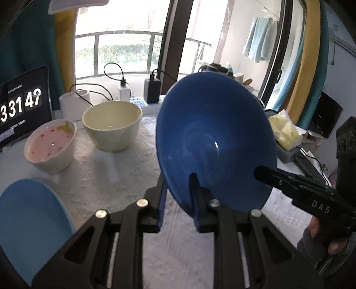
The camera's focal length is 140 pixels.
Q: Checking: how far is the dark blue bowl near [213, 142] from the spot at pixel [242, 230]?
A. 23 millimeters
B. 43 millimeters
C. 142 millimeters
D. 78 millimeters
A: C.
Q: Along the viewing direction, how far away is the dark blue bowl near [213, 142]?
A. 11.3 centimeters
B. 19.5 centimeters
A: B.
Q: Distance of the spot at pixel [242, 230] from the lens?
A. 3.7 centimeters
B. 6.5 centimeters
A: B.
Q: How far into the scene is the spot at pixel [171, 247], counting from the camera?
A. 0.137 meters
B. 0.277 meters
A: A.
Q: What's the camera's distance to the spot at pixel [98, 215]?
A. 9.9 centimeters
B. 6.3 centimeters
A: B.
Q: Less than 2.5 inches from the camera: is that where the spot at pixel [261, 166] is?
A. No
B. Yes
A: A.
